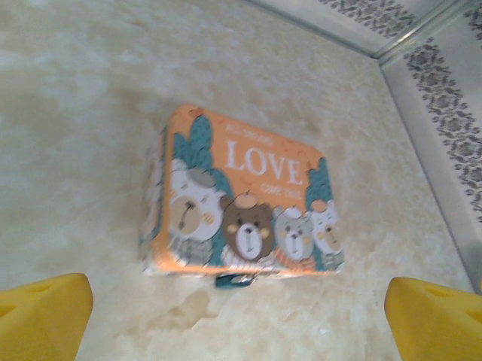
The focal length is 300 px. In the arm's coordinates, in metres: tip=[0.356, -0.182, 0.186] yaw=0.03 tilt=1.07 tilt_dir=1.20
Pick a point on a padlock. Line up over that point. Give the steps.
Padlock: at (236, 281)
Spot straight below the gripper: (105, 316)
Gap right in the picture ≈ 0.095 m
Gap up in the picture ≈ 0.030 m
Picture right, in the arm's axes = (cos(yaw), sin(yaw)) = (cos(0.03), sin(0.03)) = (1.000, 0.030)
Picture up, in the arm's axes = (-sin(yaw), cos(yaw)) = (-0.030, 1.000)
Move = gap right × picture right + gap up × picture up = 0.095 × (1.000, 0.030) + 0.030 × (-0.030, 1.000) = (0.094, 0.033) m
New position = tip + move = (0.356, -0.182) + (0.094, 0.033) = (0.450, -0.149) m
Distance to move = √(0.094² + 0.033²) = 0.100 m
Lined up already (within 0.02 m)? 0.100 ≥ 0.02, so no
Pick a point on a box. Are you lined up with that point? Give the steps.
Box: at (241, 203)
Spot straight below the gripper: (105, 316)
Gap right in the picture ≈ 0.068 m
Gap up in the picture ≈ 0.081 m
Picture right, in the arm's axes = (cos(yaw), sin(yaw)) = (cos(0.03), sin(0.03)) = (1.000, 0.030)
Picture up, in the arm's axes = (-sin(yaw), cos(yaw)) = (-0.030, 1.000)
Move = gap right × picture right + gap up × picture up = 0.068 × (1.000, 0.030) + 0.081 × (-0.030, 1.000) = (0.066, 0.083) m
New position = tip + move = (0.356, -0.182) + (0.066, 0.083) = (0.422, -0.099) m
Distance to move = √(0.066² + 0.083²) = 0.106 m
Lined up (within 0.02 m)? 0.106 ≥ 0.02, so no
